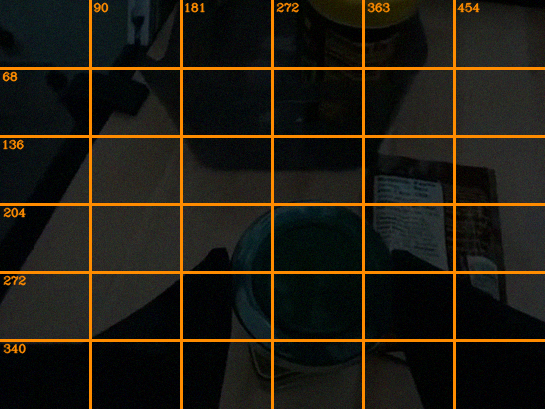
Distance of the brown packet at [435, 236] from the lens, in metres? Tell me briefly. Close to 0.204 meters.
